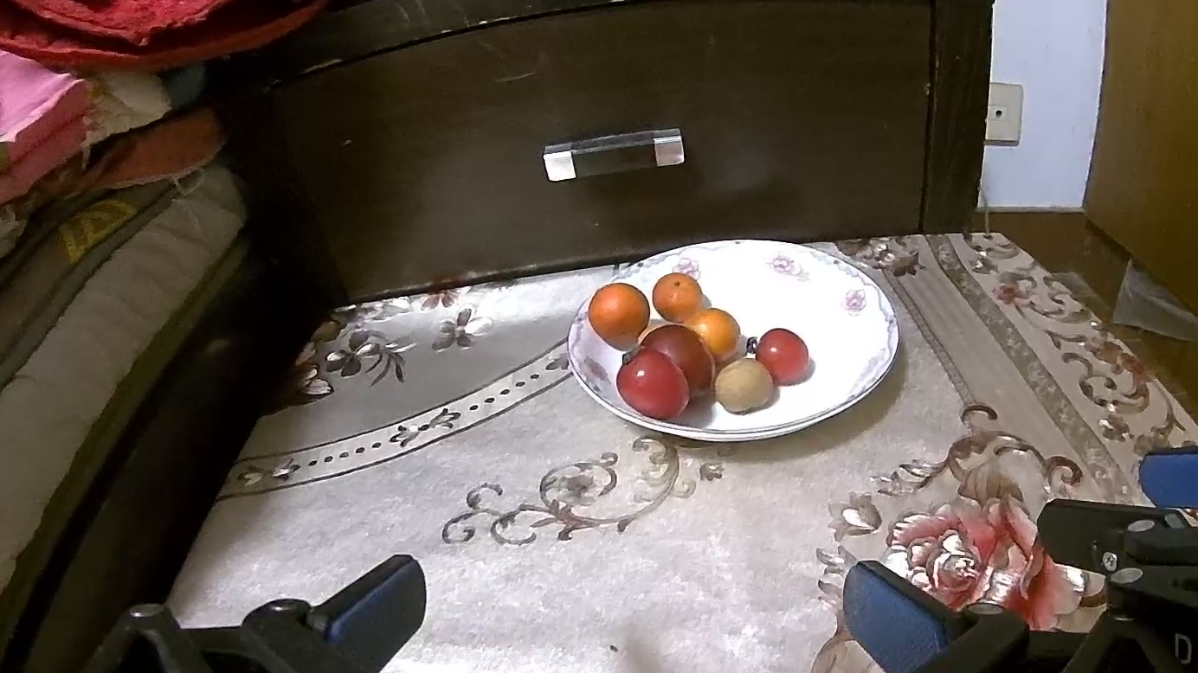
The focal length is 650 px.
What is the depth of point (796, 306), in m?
0.379
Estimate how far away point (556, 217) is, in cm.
42.8
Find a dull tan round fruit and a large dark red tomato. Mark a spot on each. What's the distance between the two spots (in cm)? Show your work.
Dull tan round fruit: pixel (741, 386), depth ≈ 31.2 cm
Large dark red tomato: pixel (650, 381), depth ≈ 28.6 cm
Gap in the image plane ≈ 4.5 cm
Depth gap = 31.2 − 28.6 = 2.6 cm
Straight-line distance = √(gap in the image plane² + depth gap²) = √(4.5² + 2.6²) = 5.2 cm
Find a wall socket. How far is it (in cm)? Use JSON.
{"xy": [1006, 97], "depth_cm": 70.4}
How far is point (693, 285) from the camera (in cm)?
37.9
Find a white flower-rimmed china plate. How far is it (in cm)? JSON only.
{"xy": [769, 284], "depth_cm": 39.3}
